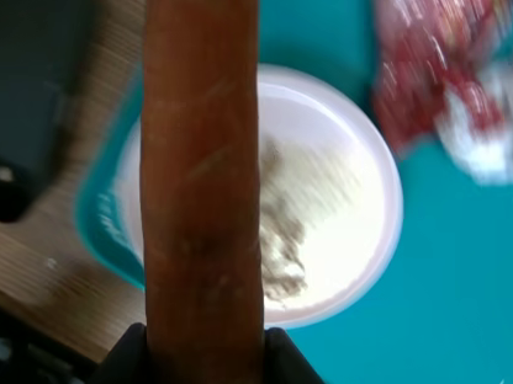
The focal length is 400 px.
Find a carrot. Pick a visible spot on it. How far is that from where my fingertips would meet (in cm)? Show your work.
Where the fingertips would meet: at (203, 347), depth ≈ 9.5 cm
Carrot: at (199, 165), depth ≈ 7.9 cm
Forward = object depth - fingertip depth = 7.9 - 9.5 = -1.6 cm
Right of the fingertips ≈ -0.1 cm
Down from the fingertips ≈ -4.2 cm
Distance = √(forward² + right² + down²) = √((-1.6)² + (-0.1)² + (-4.2)²) = 4.5 cm
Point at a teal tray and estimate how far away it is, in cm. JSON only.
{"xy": [465, 345], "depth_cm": 29.8}
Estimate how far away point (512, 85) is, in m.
0.205
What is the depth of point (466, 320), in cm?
29.1
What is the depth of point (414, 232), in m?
0.274
